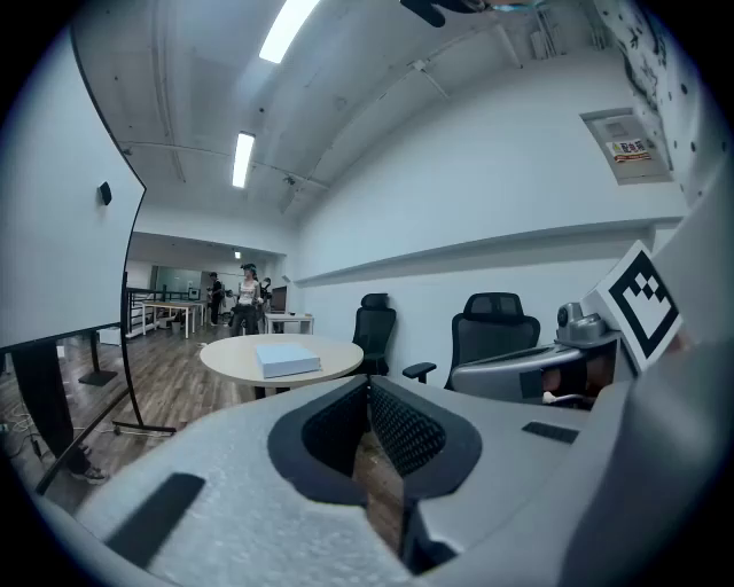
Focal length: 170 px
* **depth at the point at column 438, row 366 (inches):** 48.4
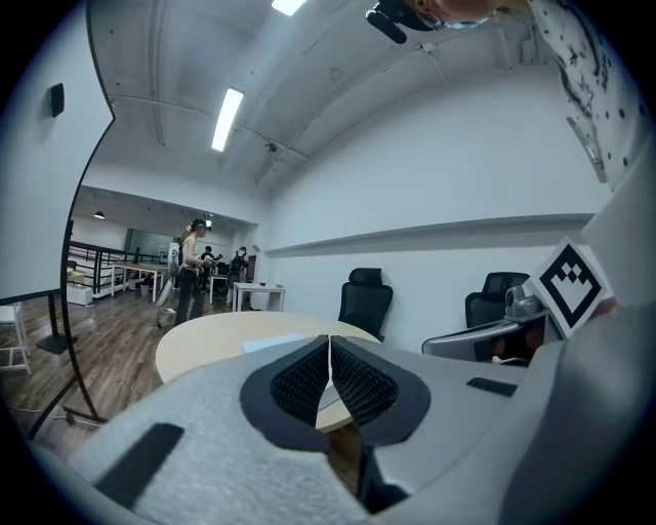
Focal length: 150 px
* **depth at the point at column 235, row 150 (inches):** 94.1
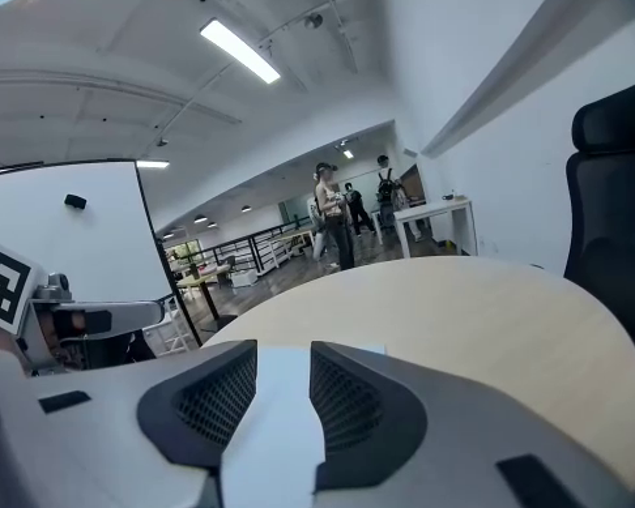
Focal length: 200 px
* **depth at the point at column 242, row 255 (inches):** 175.2
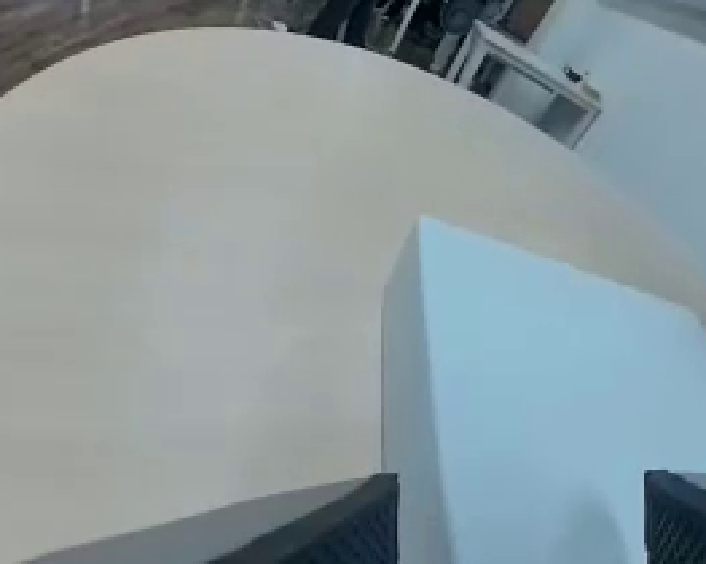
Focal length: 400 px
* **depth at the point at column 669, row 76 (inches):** 54.5
